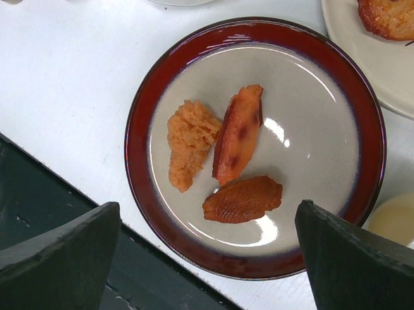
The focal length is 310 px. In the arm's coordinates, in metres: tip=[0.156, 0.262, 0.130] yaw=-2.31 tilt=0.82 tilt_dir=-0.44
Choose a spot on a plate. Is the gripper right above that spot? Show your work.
Plate: pixel (313, 140)
Going straight down, the gripper lands at: (245, 182)
Offset right in the image ~ 0.050 m
Offset up in the image ~ 0.033 m
Image right, in the arm's axes = (cos(yaw), sin(yaw)) = (cos(-2.31), sin(-2.31)) = (-0.674, -0.739)
Image up, in the arm's axes = (-sin(yaw), cos(yaw)) = (0.739, -0.674)
Move = offset right * image right + offset up * image up = 0.050 * (-0.674, -0.739) + 0.033 * (0.739, -0.674) = (-0.009, -0.059) m
Goal = tip + move = (0.156, 0.262) + (-0.009, -0.059) = (0.147, 0.203) m
Length of the move = sqrt((-0.009)**2 + (-0.059)**2) = 0.060 m
Lined up (within 0.02 m)? 0.060 >= 0.02, so no
